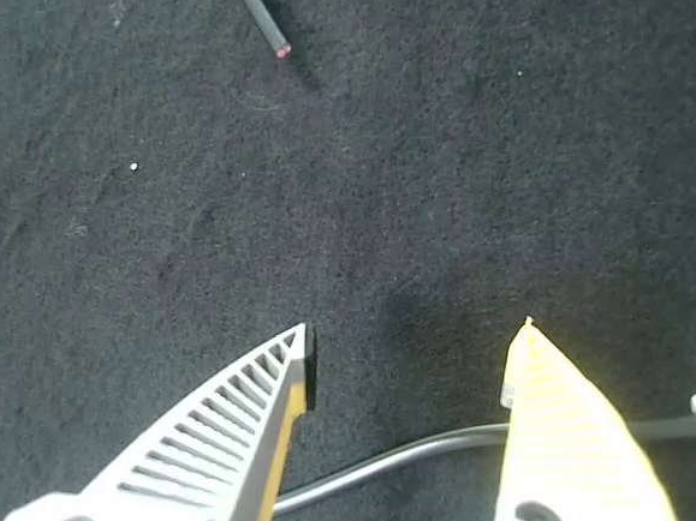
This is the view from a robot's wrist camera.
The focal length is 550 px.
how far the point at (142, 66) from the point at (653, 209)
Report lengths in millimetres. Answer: 144 mm
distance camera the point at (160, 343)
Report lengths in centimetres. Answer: 16.1 cm
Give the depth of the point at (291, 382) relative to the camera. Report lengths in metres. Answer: 0.111 m
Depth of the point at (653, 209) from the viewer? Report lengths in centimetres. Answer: 12.7 cm
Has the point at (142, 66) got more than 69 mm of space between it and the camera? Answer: yes
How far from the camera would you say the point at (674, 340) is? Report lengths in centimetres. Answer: 12.5 cm
